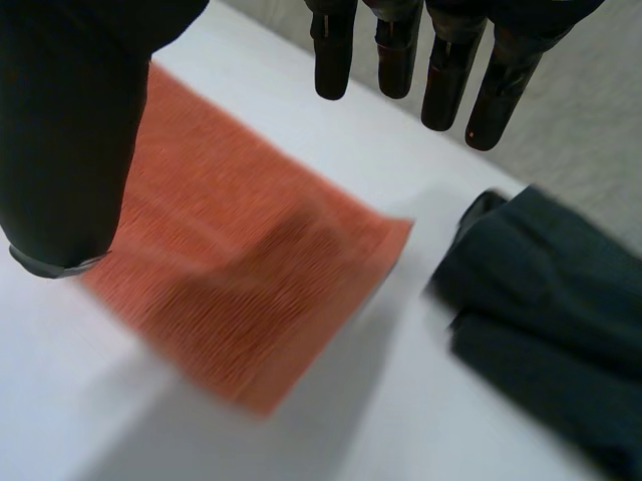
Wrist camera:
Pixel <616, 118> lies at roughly 0.52 meters from the camera.
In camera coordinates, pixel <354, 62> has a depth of 0.63 meters.
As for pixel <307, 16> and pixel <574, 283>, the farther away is pixel <307, 16>.
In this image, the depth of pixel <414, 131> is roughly 0.57 meters.
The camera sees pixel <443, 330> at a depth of 0.26 meters.
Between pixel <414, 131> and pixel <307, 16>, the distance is 0.27 meters.
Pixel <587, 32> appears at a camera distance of 0.50 meters.
